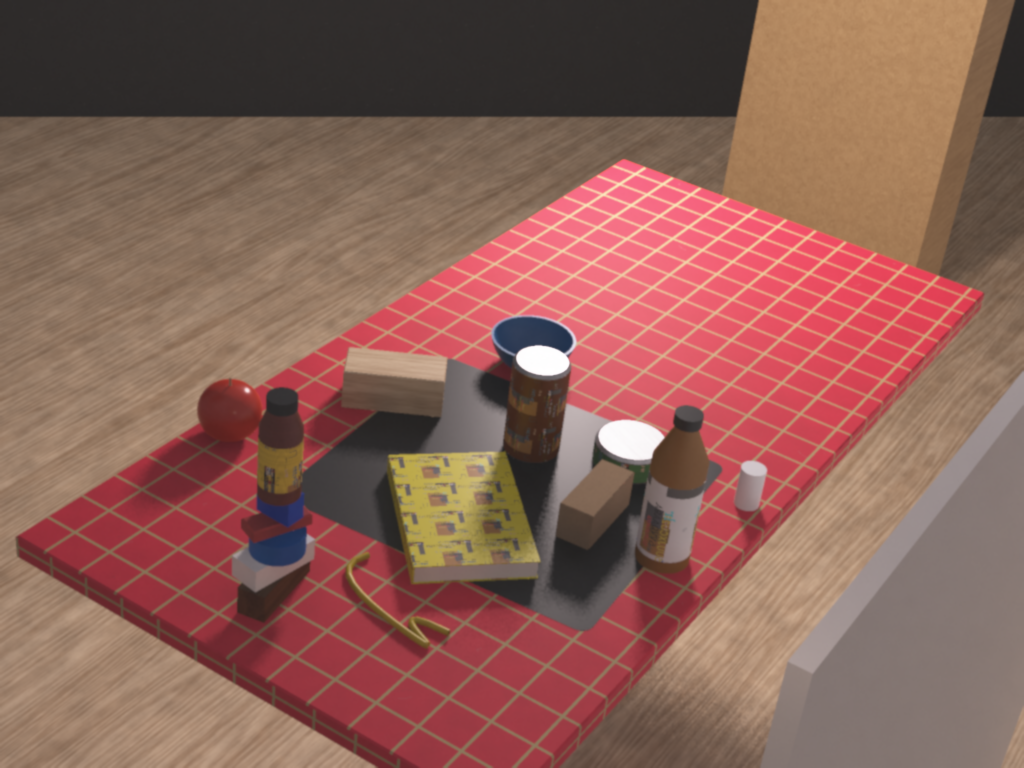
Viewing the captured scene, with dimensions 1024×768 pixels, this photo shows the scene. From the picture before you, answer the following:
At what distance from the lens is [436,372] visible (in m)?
1.967

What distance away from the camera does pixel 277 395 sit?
1564 mm

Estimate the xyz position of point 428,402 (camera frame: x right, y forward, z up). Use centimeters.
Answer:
(-9.8, 196.9, -2.2)

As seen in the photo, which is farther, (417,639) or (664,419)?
(664,419)

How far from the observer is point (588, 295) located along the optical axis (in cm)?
226.1

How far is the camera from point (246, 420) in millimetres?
1864

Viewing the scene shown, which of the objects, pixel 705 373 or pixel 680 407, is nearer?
pixel 680 407

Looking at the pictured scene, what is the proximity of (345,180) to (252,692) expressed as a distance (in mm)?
2862

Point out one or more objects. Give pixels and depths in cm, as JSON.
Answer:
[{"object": "cylinder", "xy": [750, 485], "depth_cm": 187.0}]

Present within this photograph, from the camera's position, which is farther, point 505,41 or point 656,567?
point 505,41

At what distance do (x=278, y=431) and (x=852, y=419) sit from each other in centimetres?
81.4

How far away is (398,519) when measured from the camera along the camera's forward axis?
1802 millimetres

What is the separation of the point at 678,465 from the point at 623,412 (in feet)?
1.076

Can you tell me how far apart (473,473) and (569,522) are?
0.130 metres

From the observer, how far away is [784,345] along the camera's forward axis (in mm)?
2204

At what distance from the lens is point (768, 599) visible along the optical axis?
3094 mm

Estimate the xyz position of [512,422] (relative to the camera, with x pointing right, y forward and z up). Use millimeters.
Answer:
(1, 1901, -44)

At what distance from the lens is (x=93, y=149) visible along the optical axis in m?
4.340
